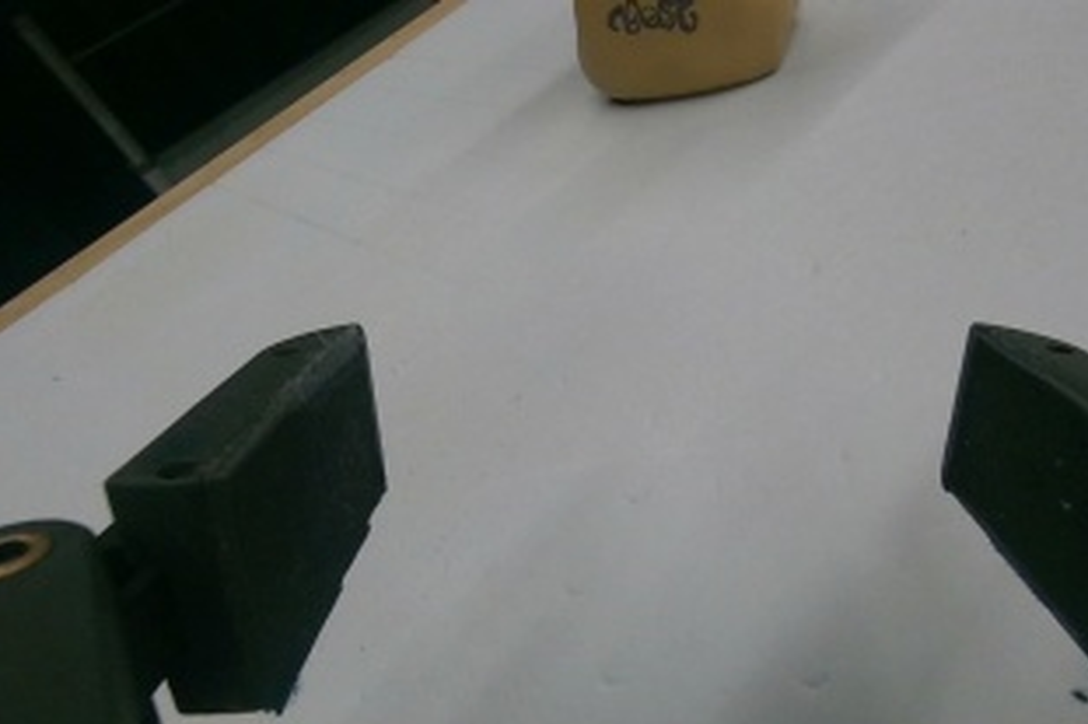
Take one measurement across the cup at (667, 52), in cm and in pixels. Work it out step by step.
True size ~ 7.3 cm
Endpoints: (578, 52), (785, 52)
Size in the image = 785 - 578 = 207 px
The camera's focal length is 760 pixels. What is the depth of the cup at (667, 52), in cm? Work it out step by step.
Distance from the camera = focal length * true size / size in the image = 760 * 7.3 / 207 = 26.8 cm
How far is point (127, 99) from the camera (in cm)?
139.6
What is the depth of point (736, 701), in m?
0.130
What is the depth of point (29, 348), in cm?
32.0
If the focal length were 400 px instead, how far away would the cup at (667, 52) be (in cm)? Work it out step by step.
Distance from the camera = focal length * true size / size in the image = 400 * 7.3 / 207 = 14.1 cm
